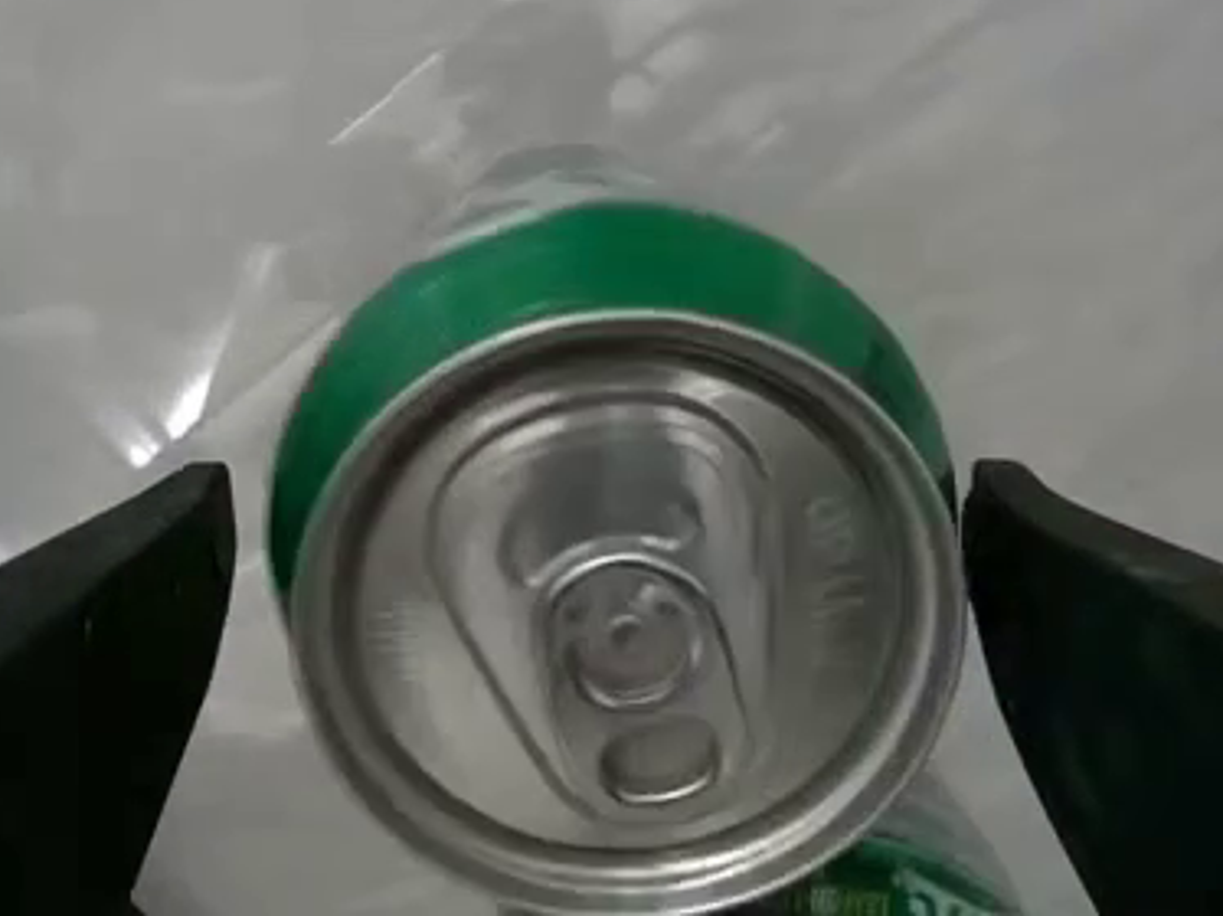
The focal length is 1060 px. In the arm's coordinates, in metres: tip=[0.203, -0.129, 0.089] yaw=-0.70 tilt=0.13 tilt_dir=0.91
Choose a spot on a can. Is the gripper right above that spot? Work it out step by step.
Can: at (616, 567)
Going straight down, the gripper lands at: (602, 521)
Gap right in the image ≈ 0.000 m
Gap up in the image ≈ 0.000 m
Image right, in the arm's axes = (cos(yaw), sin(yaw)) = (cos(-0.70), sin(-0.70)) = (0.765, -0.644)
Image up, in the arm's axes = (-sin(yaw), cos(yaw)) = (0.644, 0.765)
Move = gap right × image right + gap up × image up = 0.000 × (0.765, -0.644) + 0.000 × (0.644, 0.765) = (0.000, 0.000) m
Goal = tip + move = (0.203, -0.129) + (0.000, 0.000) = (0.203, -0.129) m
Distance to move = √(0.000² + 0.000²) = 0.000 m
Lined up (within 0.02 m)? 0.000 < 0.02, so yes
